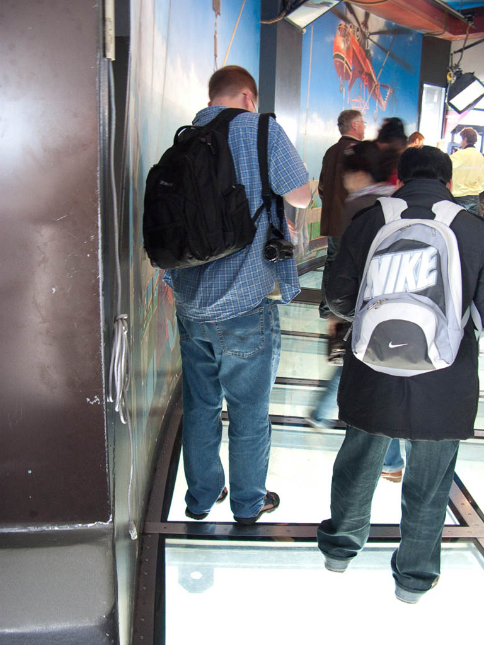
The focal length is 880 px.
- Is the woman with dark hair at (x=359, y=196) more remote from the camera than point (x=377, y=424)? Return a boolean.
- true
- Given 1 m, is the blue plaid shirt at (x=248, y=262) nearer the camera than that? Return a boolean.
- false
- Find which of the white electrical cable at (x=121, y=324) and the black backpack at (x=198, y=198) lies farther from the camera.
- the black backpack
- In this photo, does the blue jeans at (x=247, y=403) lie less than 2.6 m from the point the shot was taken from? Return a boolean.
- false
